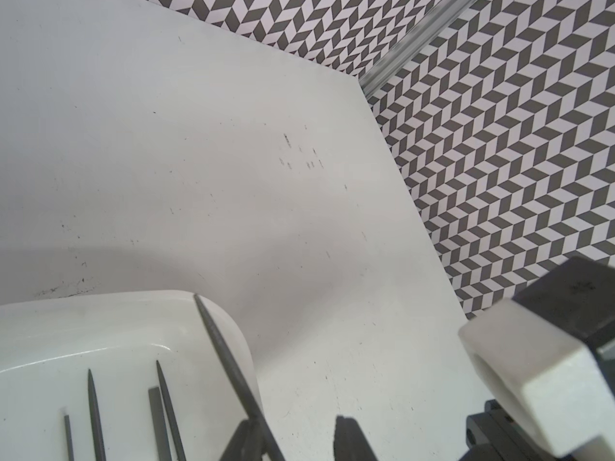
Input: What's the depth of the point at x=126, y=81 in this frame?
Output: 32.0 centimeters
Input: Check the photo: how much farther is the point at x=102, y=38 than the point at x=259, y=434?
Output: 23.6 centimeters
Input: Depth to the point at x=396, y=206, please.
Output: 65.1 centimeters
